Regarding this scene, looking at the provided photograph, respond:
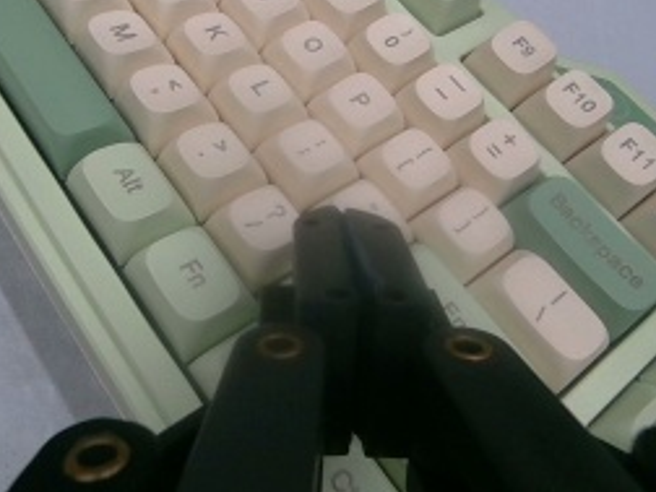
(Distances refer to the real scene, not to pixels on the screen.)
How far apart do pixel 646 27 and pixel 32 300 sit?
0.249 m

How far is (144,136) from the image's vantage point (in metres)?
0.118

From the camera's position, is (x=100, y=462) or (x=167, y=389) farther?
(x=167, y=389)

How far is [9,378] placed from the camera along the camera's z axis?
11.2 centimetres

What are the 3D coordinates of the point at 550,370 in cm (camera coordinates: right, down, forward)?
(4.4, 2.5, 11.4)

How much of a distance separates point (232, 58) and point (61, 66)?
0.123ft

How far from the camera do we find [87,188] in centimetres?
10.7

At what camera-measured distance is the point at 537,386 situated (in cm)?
6.7

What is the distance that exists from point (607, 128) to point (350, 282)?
0.327 feet

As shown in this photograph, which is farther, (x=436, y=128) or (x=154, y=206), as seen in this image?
(x=436, y=128)

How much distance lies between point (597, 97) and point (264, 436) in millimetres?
123

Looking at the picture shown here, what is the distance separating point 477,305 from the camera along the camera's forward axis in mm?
114

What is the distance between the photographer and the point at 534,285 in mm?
118

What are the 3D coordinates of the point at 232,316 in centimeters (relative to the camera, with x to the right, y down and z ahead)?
(-1.7, 1.3, 10.2)

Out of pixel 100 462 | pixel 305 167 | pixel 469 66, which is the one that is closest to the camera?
pixel 100 462

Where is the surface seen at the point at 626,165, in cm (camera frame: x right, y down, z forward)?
(6.9, -1.9, 13.5)

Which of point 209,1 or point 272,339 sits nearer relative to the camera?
point 272,339

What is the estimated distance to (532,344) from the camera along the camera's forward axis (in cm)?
11.5

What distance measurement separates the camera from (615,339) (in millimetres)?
124

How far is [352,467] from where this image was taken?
81 millimetres

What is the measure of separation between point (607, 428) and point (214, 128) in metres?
0.098

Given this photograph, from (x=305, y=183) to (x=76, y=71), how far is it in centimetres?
5.5

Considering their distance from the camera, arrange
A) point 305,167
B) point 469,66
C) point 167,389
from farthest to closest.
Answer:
point 469,66
point 305,167
point 167,389
